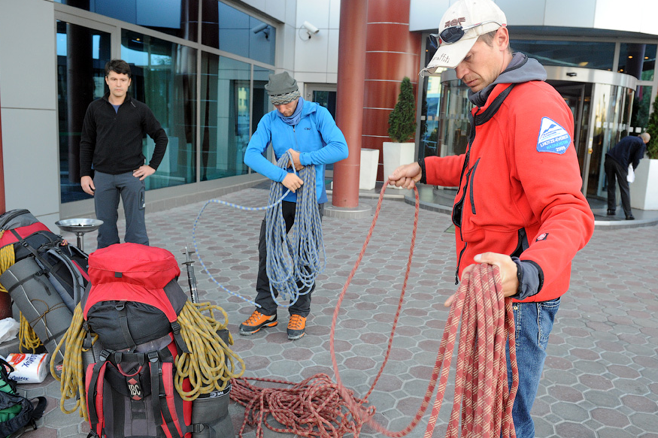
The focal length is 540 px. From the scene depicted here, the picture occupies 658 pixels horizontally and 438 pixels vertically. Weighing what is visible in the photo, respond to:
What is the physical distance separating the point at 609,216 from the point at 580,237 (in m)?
9.23

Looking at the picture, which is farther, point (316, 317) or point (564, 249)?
point (316, 317)

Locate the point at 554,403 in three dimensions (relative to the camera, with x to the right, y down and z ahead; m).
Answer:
(1.26, 1.03, 2.98)

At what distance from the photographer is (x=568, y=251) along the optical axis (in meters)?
1.25

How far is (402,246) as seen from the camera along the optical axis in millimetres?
6764

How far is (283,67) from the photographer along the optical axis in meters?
13.1

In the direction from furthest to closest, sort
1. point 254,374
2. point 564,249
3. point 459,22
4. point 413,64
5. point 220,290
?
point 413,64 → point 220,290 → point 254,374 → point 459,22 → point 564,249

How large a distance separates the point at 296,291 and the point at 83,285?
132 centimetres

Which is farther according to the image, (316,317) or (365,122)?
(365,122)

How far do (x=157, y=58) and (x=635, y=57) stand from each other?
1024 cm

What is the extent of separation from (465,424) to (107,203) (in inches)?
144

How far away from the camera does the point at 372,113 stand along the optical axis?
13.3 metres

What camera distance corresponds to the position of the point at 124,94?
4325 millimetres

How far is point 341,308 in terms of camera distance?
4401 mm

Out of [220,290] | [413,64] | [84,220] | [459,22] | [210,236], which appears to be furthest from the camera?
[413,64]

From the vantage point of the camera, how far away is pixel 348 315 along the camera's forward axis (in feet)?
13.8

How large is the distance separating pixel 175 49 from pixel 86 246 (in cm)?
432

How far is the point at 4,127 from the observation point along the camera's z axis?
4.94 m

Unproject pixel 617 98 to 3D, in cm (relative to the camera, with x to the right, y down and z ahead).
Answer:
(526, -220, 980)

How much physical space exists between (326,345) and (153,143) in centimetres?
572

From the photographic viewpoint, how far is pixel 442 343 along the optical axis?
4.51 feet

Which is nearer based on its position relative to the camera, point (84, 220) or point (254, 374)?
point (254, 374)

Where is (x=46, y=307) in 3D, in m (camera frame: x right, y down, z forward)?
(-1.56, 0.49, 2.95)
